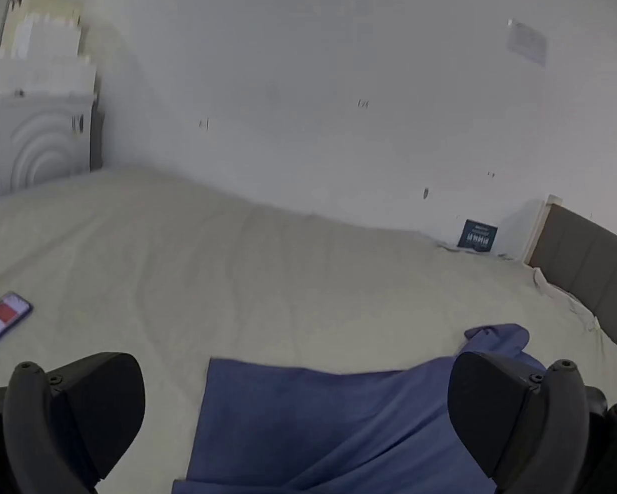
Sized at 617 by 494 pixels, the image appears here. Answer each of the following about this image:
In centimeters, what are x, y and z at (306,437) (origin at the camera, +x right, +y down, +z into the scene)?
(0.0, 24.3, 31.1)

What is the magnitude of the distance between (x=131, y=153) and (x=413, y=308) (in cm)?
138.8

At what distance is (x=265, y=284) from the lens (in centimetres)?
59.5

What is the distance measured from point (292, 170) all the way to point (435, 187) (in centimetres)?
59.5

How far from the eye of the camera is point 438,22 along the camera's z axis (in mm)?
802

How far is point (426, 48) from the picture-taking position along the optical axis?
2.816ft

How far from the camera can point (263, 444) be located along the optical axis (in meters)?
0.291

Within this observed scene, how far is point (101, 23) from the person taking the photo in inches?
35.31

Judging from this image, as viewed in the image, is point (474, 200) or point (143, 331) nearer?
point (143, 331)

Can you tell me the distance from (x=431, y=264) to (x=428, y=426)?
2.008 feet

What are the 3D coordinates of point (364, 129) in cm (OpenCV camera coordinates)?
(22.2, -45.4, 102.5)

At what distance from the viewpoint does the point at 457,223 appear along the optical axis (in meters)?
1.124

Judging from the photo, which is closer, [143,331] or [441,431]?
[441,431]

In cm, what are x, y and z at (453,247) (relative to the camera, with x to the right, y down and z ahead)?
(60.3, 1.1, 108.7)

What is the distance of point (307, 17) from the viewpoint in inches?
33.97

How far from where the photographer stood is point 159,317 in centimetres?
42.9

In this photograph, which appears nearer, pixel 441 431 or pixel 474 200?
pixel 441 431

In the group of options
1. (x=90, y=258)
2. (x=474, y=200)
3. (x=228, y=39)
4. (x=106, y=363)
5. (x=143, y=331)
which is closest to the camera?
(x=106, y=363)

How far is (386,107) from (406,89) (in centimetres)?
11.0

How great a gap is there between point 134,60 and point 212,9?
46.8 centimetres

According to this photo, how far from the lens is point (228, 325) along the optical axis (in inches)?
18.13

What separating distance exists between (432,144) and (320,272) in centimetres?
73.1

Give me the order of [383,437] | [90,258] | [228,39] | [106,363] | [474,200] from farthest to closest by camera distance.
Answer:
[474,200], [228,39], [90,258], [383,437], [106,363]
